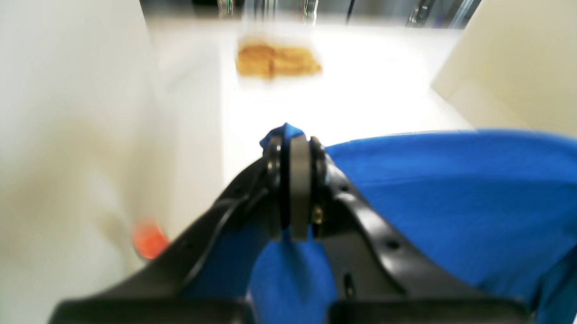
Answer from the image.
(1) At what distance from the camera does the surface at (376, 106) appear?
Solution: 79.0 cm
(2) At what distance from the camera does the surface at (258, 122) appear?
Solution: 71.9 cm
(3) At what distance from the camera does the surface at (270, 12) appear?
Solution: 122.5 cm
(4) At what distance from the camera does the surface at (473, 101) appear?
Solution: 74.0 cm
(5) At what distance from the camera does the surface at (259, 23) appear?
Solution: 116.8 cm
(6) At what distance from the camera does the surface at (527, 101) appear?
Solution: 61.1 cm
